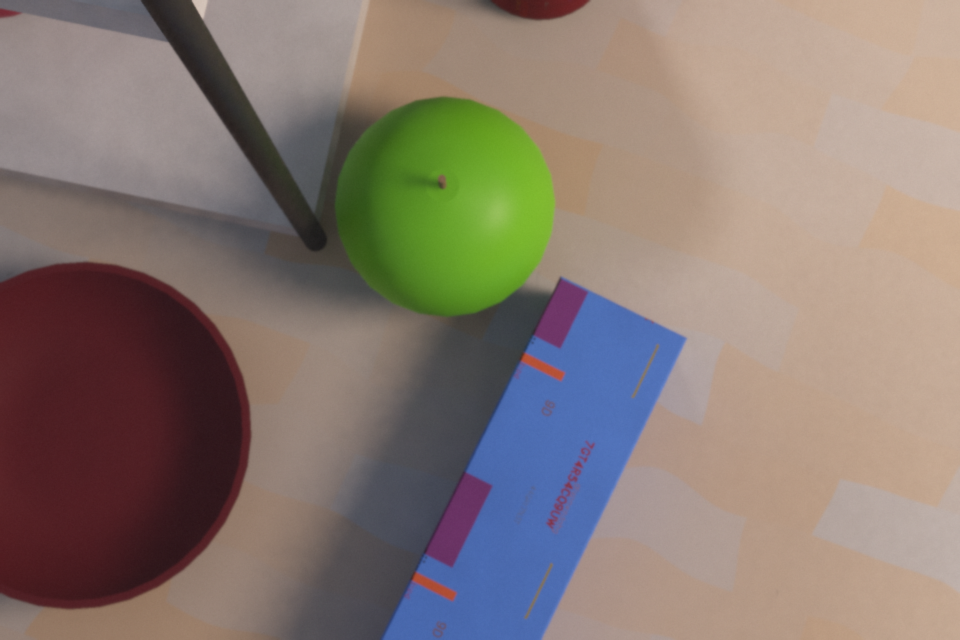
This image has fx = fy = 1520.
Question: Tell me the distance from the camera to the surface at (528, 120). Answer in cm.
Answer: 55.5

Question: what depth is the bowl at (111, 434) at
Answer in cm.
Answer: 53.7

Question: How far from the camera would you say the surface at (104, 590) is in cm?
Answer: 51.3

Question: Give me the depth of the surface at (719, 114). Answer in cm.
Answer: 55.5

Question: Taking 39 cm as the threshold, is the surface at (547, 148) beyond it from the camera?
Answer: yep

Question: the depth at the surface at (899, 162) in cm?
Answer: 55.3

